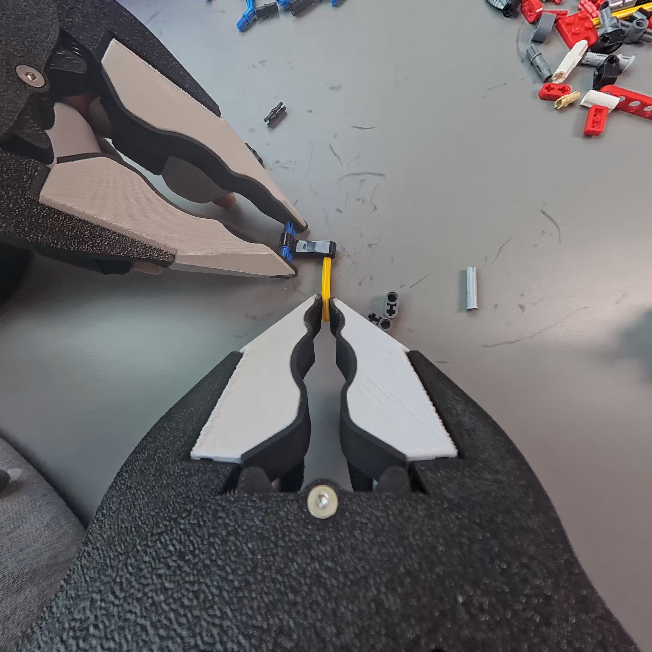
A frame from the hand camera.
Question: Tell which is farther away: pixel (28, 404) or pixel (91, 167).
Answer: pixel (28, 404)

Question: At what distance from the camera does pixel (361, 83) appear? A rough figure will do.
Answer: 18 centimetres

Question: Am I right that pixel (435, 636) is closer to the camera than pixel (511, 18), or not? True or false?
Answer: true

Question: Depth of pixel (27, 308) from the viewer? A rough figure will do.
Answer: 18 centimetres

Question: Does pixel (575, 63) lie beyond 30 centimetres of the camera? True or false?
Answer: false

